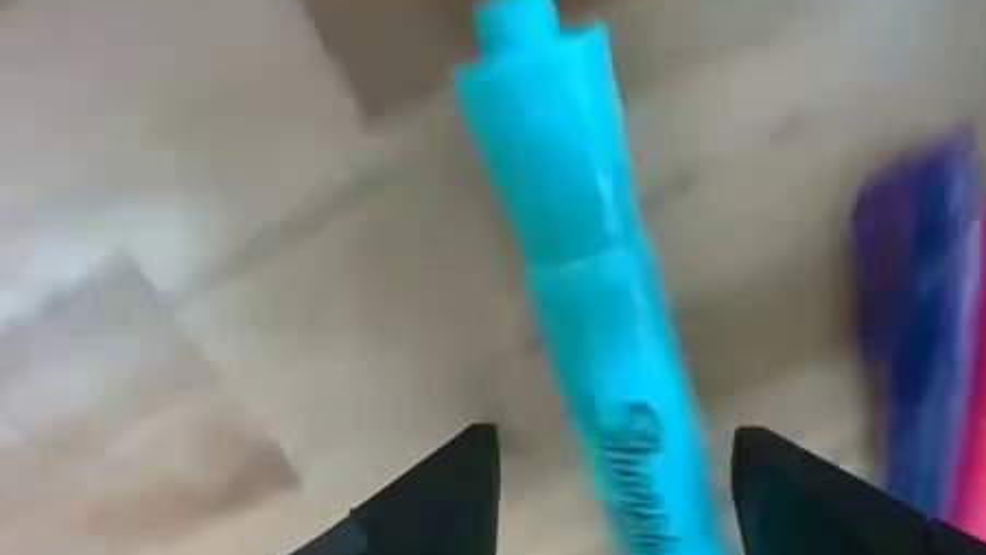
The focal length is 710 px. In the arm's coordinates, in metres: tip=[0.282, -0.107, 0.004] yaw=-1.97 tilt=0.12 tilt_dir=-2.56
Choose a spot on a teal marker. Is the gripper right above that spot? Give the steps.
Teal marker: at (593, 357)
Going straight down, the gripper lands at: (629, 463)
Error right in the image ≈ -0.007 m
Error up in the image ≈ 0.023 m
Image right, in the arm's axes = (cos(yaw), sin(yaw)) = (cos(-1.97), sin(-1.97)) = (-0.389, -0.921)
Image up, in the arm's axes = (-sin(yaw), cos(yaw)) = (0.921, -0.389)
Move = error right × image right + error up × image up = -0.007 × (-0.389, -0.921) + 0.023 × (0.921, -0.389) = (0.024, -0.002) m
New position = tip + move = (0.282, -0.107) + (0.024, -0.002) = (0.306, -0.109) m
Length of the move = √(0.024² + (-0.002)²) = 0.024 m
Lined up (within 0.02 m)? 0.024 ≥ 0.02, so no
